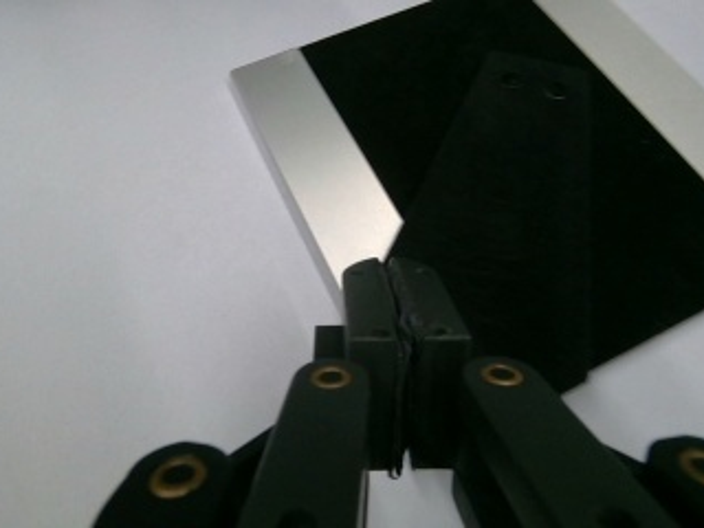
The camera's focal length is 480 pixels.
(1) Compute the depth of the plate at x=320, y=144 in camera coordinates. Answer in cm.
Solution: 17.8 cm
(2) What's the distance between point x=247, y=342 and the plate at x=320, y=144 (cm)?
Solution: 7.8 cm
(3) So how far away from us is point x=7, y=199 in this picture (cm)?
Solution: 17.1 cm
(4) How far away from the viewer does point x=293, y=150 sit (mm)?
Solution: 177 mm
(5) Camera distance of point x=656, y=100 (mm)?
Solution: 185 mm
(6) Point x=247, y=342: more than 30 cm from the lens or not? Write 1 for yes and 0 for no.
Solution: 0
